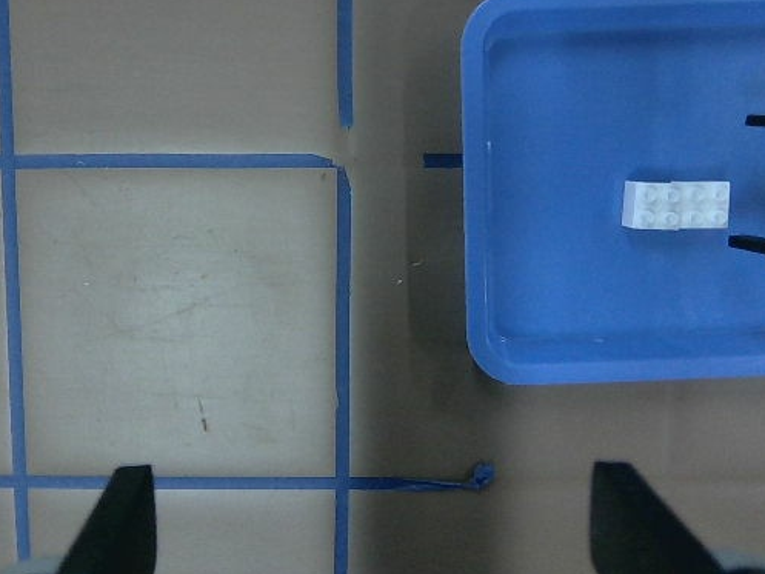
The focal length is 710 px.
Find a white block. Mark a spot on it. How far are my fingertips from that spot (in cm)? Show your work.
Where the fingertips would meet: at (376, 471), depth ≈ 16.0 cm
White block: at (658, 205), depth ≈ 48.9 cm
Ahead = object depth − fingertip depth = 48.9 − 16.0 = 32.9 cm
Right of the fingertips ≈ 21.8 cm
Down from the fingertips ≈ -6.4 cm
Distance = √(ahead² + right² + down²) = √(32.9² + 21.8² + (-6.4)²) = 40.0 cm
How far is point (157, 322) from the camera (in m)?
0.521
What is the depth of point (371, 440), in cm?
52.8
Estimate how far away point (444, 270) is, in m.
0.515
